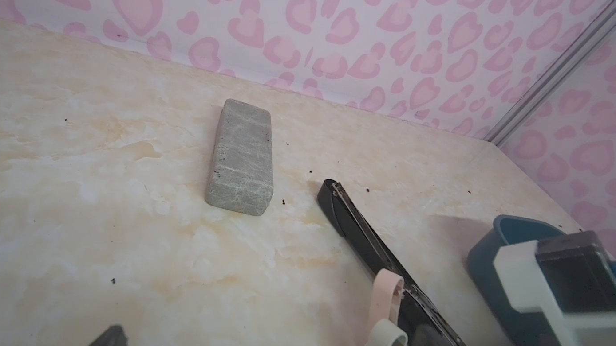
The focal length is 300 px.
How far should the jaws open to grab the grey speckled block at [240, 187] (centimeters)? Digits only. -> 6.6
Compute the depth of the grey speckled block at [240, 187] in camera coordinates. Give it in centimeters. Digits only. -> 29.6
